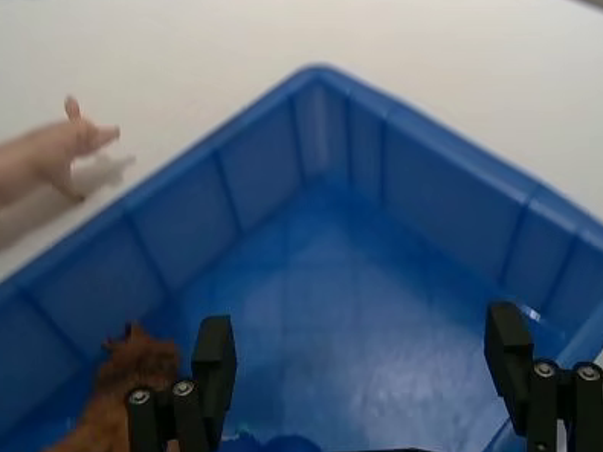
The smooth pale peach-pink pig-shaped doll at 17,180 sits 32.5 cm from the camera.
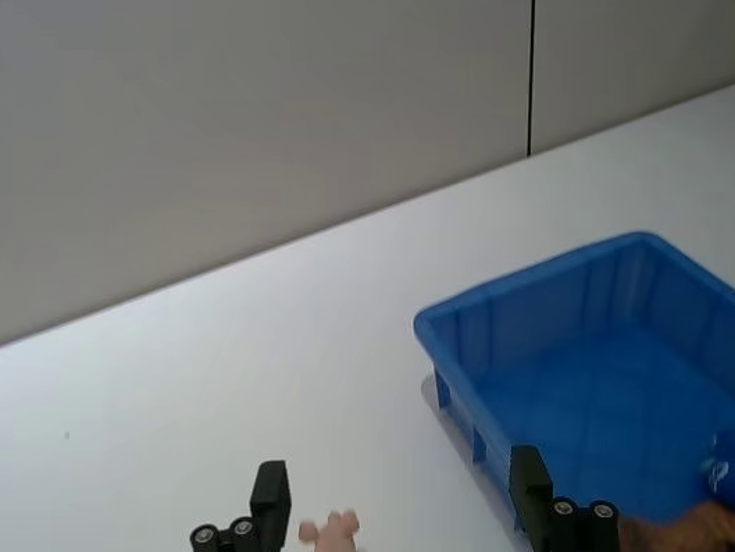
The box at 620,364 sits 36.2 cm from the camera.
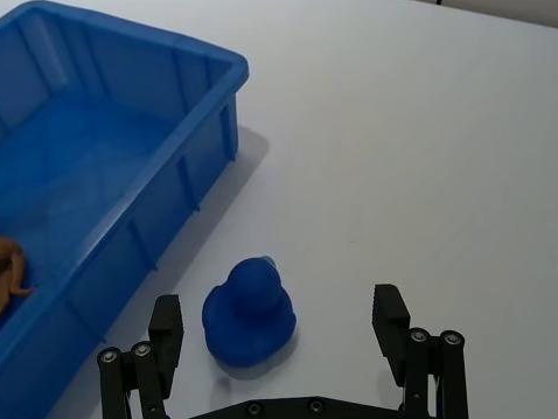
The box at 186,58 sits 29.1 cm from the camera.
